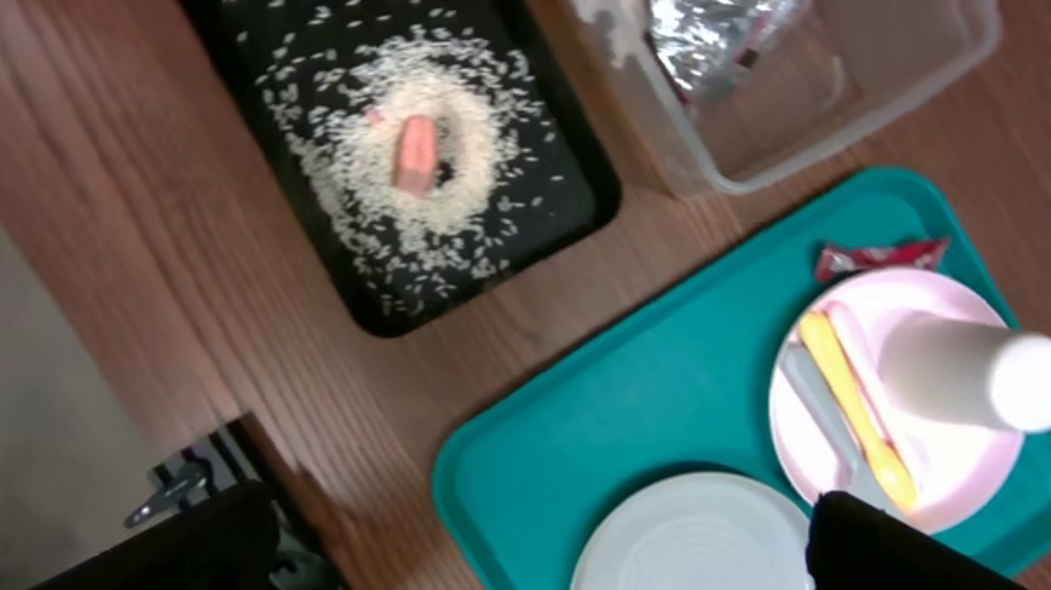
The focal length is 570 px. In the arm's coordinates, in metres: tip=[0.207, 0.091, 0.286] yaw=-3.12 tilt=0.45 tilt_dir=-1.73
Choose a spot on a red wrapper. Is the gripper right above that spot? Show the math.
Red wrapper: pixel (918, 254)
Going straight down, the gripper lands at: (506, 356)
Offset right in the image ~ 0.282 m
Offset up in the image ~ 0.073 m
Image right, in the arm's axes = (cos(yaw), sin(yaw)) = (cos(-3.12), sin(-3.12)) = (-1.000, -0.022)
Image up, in the arm's axes = (-sin(yaw), cos(yaw)) = (0.022, -1.000)
Move = offset right * image right + offset up * image up = 0.282 * (-1.000, -0.022) + 0.073 * (0.022, -1.000) = (-0.280, -0.079) m
New position = tip + move = (0.207, 0.091) + (-0.280, -0.079) = (-0.073, 0.012) m
Length of the move = sqrt((-0.280)**2 + (-0.079)**2) = 0.291 m
Lined up (within 0.02 m)? 0.291 >= 0.02, so no
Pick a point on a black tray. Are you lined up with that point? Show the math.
Black tray: pixel (580, 207)
Going straight down, the gripper lands at: (506, 356)
Offset right in the image ~ 0.048 m
Offset up in the image ~ 0.102 m
Image right, in the arm's axes = (cos(yaw), sin(yaw)) = (cos(-3.12), sin(-3.12)) = (-1.000, -0.022)
Image up, in the arm's axes = (-sin(yaw), cos(yaw)) = (0.022, -1.000)
Move = offset right * image right + offset up * image up = 0.048 * (-1.000, -0.022) + 0.102 * (0.022, -1.000) = (-0.046, -0.103) m
New position = tip + move = (0.207, 0.091) + (-0.046, -0.103) = (0.161, -0.012) m
Length of the move = sqrt((-0.046)**2 + (-0.103)**2) = 0.113 m
Lined up (within 0.02 m)? 0.113 >= 0.02, so no
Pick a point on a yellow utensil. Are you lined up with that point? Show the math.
Yellow utensil: pixel (817, 335)
Going straight down, the gripper lands at: (506, 356)
Offset right in the image ~ 0.211 m
Offset up in the image ~ 0.016 m
Image right, in the arm's axes = (cos(yaw), sin(yaw)) = (cos(-3.12), sin(-3.12)) = (-1.000, -0.022)
Image up, in the arm's axes = (-sin(yaw), cos(yaw)) = (0.022, -1.000)
Move = offset right * image right + offset up * image up = 0.211 * (-1.000, -0.022) + 0.016 * (0.022, -1.000) = (-0.211, -0.021) m
New position = tip + move = (0.207, 0.091) + (-0.211, -0.021) = (-0.004, 0.070) m
Length of the move = sqrt((-0.211)**2 + (-0.021)**2) = 0.212 m
Lined up (within 0.02 m)? 0.212 >= 0.02, so no
